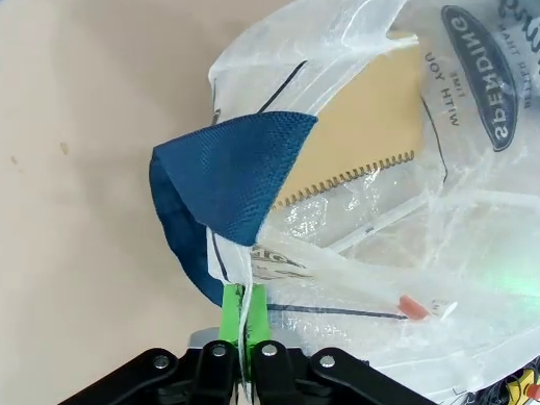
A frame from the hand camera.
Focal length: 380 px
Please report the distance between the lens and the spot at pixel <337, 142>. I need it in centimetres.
36.9
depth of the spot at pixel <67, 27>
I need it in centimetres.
31.4
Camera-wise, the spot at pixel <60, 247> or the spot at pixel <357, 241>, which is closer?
spot at pixel <60, 247>
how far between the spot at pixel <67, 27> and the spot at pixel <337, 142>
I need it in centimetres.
30.2
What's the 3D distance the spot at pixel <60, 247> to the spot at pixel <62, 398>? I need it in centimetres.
18.7
